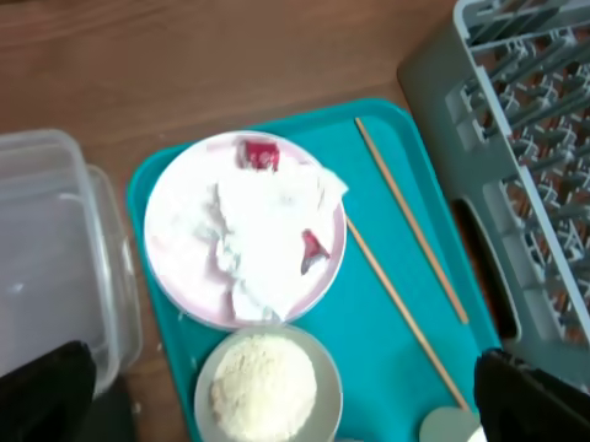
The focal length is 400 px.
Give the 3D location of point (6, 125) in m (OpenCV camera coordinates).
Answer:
(-0.278, -0.092, 0.375)

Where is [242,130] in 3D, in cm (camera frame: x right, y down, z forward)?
(-5.4, -9.4, 41.3)

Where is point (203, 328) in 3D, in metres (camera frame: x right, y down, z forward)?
(-0.085, 0.100, 0.369)

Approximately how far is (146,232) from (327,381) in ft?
0.675

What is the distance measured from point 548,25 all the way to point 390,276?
0.339 meters

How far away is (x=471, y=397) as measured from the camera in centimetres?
39.7

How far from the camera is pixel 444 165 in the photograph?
16.78 inches

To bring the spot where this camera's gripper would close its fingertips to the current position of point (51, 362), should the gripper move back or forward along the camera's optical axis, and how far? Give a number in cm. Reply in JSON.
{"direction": "back", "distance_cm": 1.7}

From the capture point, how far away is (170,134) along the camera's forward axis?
0.400m

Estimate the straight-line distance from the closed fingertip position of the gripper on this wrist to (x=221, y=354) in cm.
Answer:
26.9

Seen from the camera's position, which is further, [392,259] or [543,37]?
[543,37]

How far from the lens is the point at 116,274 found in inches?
14.00

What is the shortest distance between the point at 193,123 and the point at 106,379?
0.253 meters

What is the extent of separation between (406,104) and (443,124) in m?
0.058

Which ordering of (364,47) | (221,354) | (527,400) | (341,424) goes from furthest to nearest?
(364,47) > (341,424) > (221,354) > (527,400)

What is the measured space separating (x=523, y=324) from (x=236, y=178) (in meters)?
0.308

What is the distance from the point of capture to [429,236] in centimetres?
42.4

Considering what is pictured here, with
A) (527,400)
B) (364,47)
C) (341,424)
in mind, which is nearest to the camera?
(527,400)

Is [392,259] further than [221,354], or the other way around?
[392,259]

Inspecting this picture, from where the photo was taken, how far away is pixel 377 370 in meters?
0.386

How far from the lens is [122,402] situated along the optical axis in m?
0.339

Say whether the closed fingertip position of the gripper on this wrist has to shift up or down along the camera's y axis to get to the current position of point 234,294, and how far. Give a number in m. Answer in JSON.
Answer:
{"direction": "down", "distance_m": 0.026}

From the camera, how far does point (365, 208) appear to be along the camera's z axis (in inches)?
16.41

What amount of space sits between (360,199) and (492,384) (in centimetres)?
33.5

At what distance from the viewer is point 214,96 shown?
416 millimetres

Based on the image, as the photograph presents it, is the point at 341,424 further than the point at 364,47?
No

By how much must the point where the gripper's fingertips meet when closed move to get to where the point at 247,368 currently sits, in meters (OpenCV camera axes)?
(-0.039, 0.098, 0.259)
